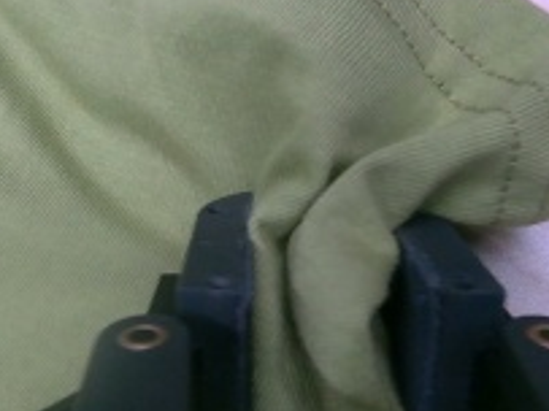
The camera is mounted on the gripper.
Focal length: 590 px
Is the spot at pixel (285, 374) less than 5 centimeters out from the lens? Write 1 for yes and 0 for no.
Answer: 0
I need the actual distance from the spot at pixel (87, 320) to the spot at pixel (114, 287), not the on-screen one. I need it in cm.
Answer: 0.7 centimeters
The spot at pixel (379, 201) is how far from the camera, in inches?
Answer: 3.2 inches
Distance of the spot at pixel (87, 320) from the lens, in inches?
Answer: 3.6 inches
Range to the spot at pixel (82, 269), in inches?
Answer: 3.7 inches
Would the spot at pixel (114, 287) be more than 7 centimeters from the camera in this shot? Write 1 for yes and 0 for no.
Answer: 1
